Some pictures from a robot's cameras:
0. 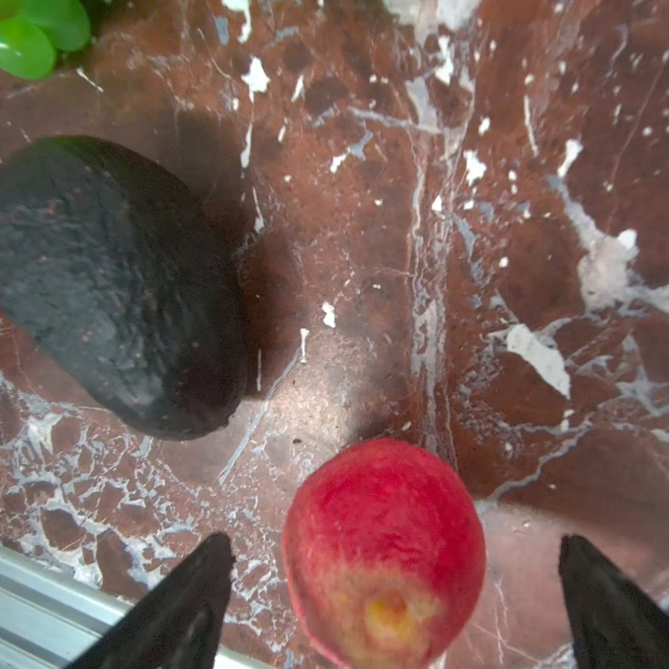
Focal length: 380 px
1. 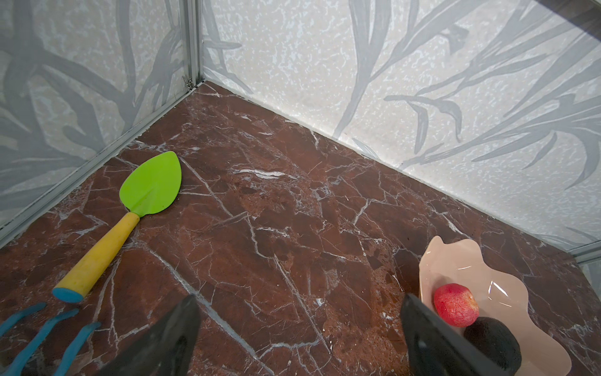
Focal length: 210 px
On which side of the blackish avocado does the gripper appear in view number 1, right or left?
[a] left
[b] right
[a]
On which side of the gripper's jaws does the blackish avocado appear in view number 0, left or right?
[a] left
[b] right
[a]
